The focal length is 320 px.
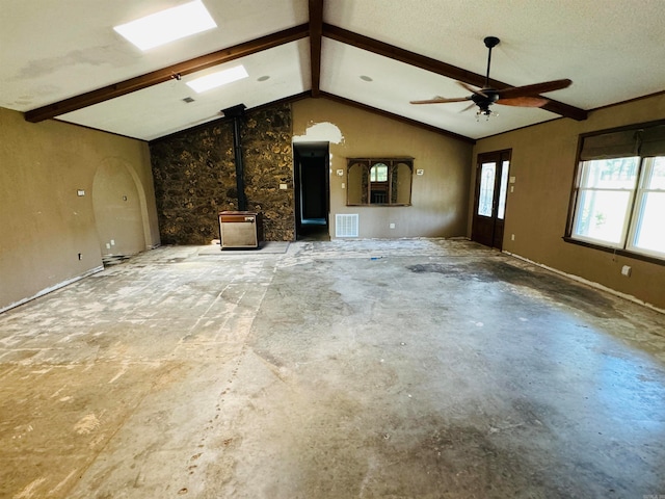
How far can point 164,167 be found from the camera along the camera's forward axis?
7.57 m

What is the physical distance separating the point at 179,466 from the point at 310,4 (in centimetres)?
439

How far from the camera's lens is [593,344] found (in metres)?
3.01

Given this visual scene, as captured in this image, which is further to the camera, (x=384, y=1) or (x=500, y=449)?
(x=384, y=1)

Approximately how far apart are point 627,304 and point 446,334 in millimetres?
2630

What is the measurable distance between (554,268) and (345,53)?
4.95 meters

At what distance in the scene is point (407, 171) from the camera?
26.9 ft

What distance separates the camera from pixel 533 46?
339 centimetres

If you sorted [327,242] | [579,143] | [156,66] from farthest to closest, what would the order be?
[327,242]
[579,143]
[156,66]

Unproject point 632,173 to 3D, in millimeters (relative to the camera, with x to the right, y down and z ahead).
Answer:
(3918, -998, 4125)

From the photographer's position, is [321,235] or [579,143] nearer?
[579,143]

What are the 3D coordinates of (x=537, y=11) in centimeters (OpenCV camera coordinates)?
(186, -215, 286)

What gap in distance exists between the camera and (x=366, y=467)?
1742 millimetres

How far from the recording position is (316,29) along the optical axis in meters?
4.09

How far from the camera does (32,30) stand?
2.70 meters

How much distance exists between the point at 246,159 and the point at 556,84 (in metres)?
6.36

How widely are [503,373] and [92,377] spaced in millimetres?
3328

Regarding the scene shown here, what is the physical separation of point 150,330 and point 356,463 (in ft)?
8.64

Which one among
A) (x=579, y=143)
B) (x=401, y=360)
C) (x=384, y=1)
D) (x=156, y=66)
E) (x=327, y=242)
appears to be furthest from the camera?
(x=327, y=242)

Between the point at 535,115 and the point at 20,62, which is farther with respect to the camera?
the point at 535,115

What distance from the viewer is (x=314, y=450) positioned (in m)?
1.85

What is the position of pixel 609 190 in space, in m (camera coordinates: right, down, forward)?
(3.90, -0.83, 4.45)

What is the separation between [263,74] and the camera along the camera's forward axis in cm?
546
